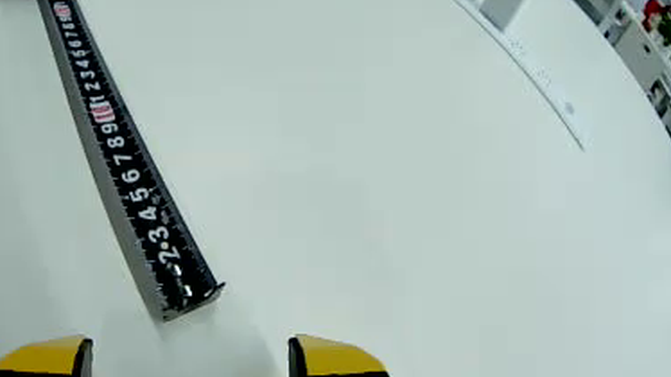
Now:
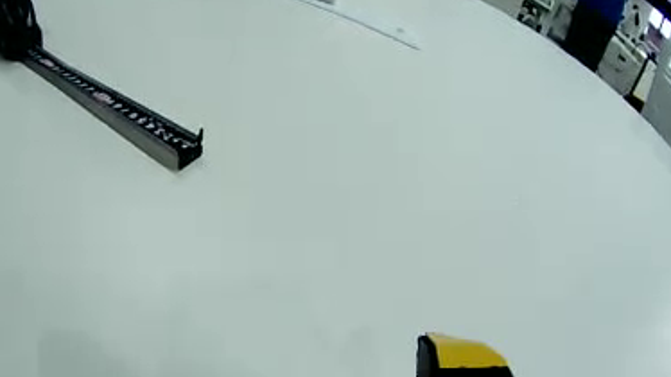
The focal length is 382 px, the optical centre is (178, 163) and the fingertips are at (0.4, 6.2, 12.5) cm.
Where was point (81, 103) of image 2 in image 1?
[65, 84]
